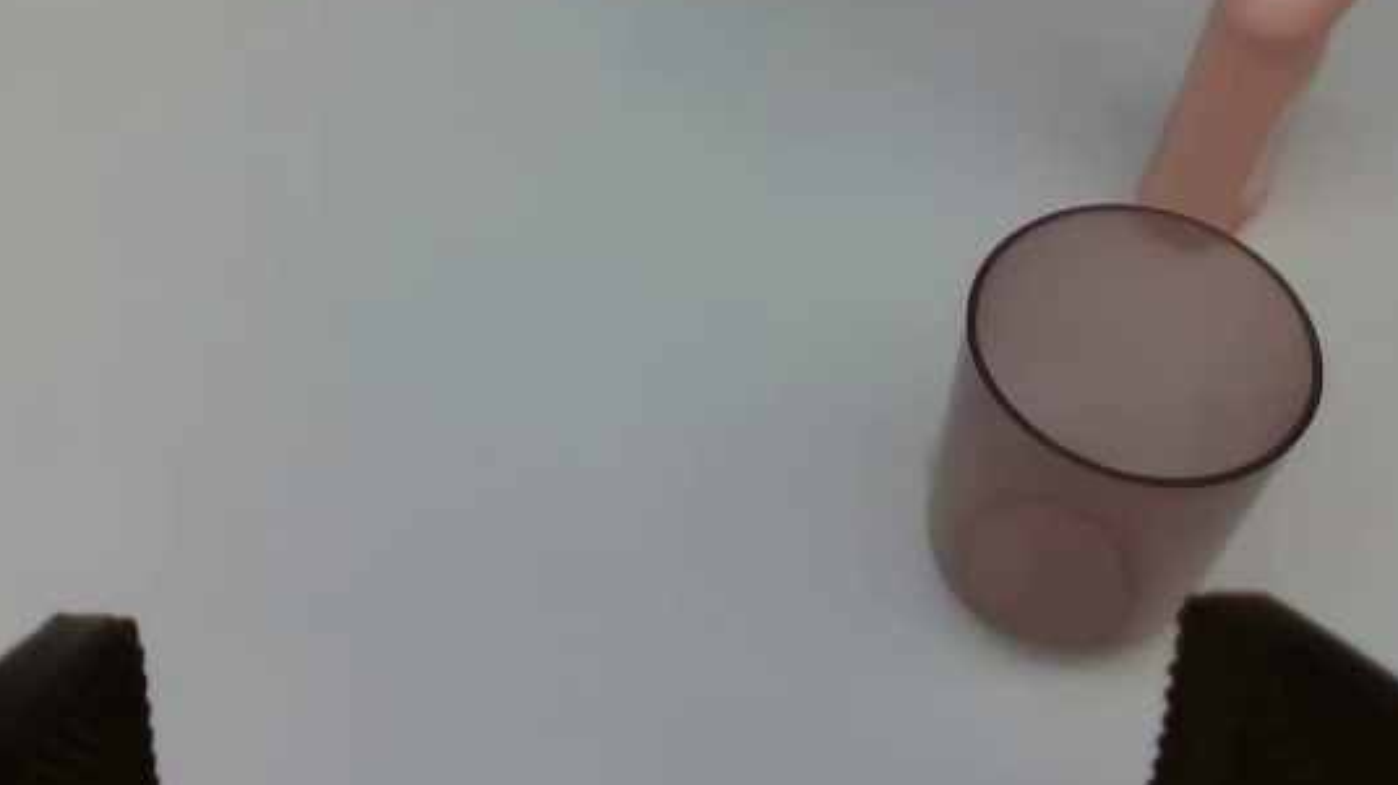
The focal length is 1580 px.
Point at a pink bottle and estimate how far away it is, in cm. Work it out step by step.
Position in the image: (1258, 63)
Opposite edges: (1205, 21), (1314, 72)
Apparent span = √((1314 - 1205)² + (72 - 21)²) = 120 px
Actual span ≈ 3.0 cm
Distance from the camera = focal length · actual span / apparent span = 1580 · 3.0 / 120 = 39.5 cm
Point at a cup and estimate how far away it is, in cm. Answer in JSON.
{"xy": [1138, 413], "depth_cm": 38.4}
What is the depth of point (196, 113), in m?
0.510
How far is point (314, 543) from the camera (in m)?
0.408
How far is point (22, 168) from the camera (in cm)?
49.8
